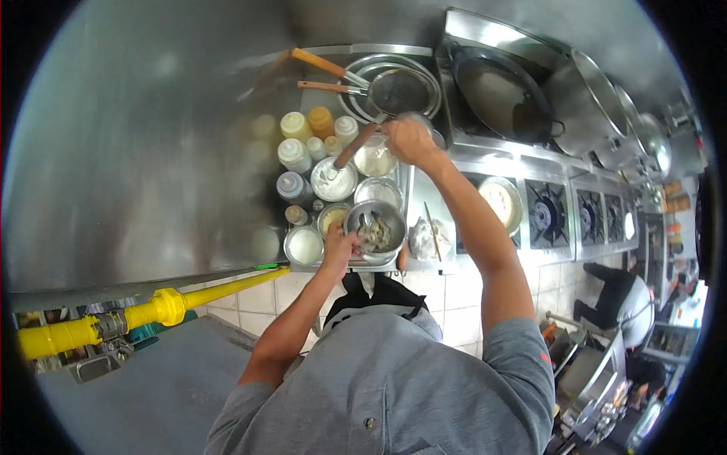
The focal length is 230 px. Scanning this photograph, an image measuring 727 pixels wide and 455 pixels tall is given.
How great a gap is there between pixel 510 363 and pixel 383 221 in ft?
1.540

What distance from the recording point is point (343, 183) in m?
0.701

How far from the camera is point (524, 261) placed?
4.702 feet

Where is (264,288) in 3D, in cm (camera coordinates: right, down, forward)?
(-64.1, 42.1, 146.3)

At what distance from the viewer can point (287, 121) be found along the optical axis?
553 mm

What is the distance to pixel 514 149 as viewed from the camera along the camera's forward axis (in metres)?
0.772

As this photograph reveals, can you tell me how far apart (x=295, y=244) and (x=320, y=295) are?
29.8 centimetres

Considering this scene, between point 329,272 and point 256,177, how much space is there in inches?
13.13

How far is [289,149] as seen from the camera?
557mm

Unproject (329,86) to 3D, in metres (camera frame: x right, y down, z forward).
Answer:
(-0.093, -0.449, 0.653)

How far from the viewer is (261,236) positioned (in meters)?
0.650

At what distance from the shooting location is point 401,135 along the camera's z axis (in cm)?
40.5

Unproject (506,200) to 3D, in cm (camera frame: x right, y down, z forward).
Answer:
(54.4, -9.5, 73.0)

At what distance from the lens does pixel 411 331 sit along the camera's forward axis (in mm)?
435

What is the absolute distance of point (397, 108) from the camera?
27.80 inches

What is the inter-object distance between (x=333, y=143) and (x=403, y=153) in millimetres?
299
